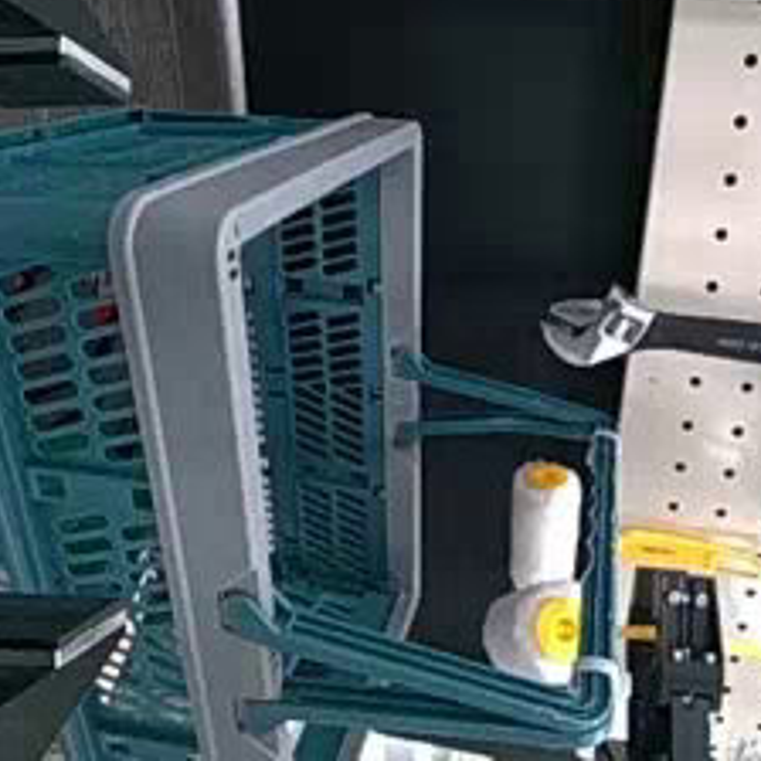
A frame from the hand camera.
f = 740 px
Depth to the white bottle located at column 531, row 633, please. 15.2 inches
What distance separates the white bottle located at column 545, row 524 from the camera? 17.7 inches
